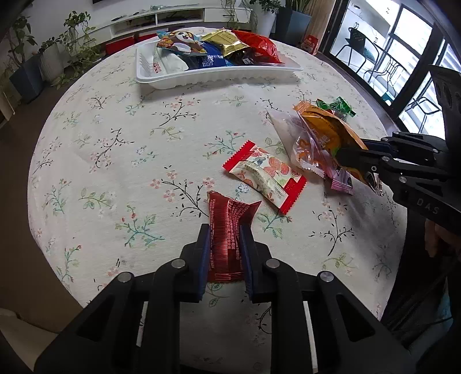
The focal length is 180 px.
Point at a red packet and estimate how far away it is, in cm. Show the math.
Location: (253, 165)
Edges: (237, 151), (297, 198)
Span in the image = √((297 − 237)² + (198 − 151)²) = 76 px
True span ≈ 7.6 cm
Distance = focal length × true span ÷ span in the image = 180 × 7.6 ÷ 76 = 18.0 cm
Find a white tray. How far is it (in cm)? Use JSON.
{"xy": [144, 51], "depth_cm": 27.7}
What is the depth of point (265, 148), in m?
0.198
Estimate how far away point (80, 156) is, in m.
0.177
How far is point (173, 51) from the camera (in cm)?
21.7
